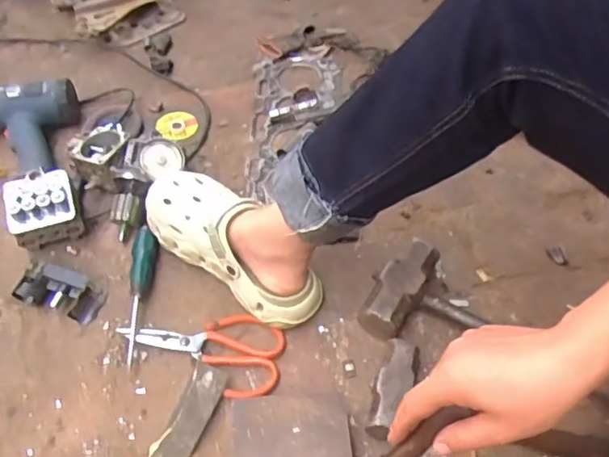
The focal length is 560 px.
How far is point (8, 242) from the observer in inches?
27.99

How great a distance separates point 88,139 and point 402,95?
0.474 m

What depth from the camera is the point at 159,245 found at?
0.713 metres

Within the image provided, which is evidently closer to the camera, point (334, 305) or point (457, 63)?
point (457, 63)

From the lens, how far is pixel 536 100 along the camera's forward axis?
1.288ft

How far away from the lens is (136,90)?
862mm

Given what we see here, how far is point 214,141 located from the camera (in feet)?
2.759

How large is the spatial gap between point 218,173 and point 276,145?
0.324ft

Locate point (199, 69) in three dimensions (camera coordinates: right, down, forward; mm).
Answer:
(-170, -255, 906)

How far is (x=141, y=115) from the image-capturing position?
0.862 m

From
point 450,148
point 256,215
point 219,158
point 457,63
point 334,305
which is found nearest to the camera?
point 457,63

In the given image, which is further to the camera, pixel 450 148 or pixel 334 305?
pixel 334 305

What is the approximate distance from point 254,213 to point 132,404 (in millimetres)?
250

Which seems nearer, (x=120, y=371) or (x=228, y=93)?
(x=120, y=371)

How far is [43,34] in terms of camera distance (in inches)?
37.24

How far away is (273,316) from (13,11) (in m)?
0.686

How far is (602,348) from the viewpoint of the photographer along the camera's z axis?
0.349 metres

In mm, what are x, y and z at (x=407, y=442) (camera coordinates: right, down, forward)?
(79, 164, 432)

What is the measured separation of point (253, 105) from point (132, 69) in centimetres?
20.3

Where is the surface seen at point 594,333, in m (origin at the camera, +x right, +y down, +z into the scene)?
(0.183, 0.066, 0.355)

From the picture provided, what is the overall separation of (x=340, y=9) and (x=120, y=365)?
2.384 feet

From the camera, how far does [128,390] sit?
629 mm

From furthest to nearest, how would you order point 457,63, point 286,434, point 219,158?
point 219,158 > point 286,434 > point 457,63
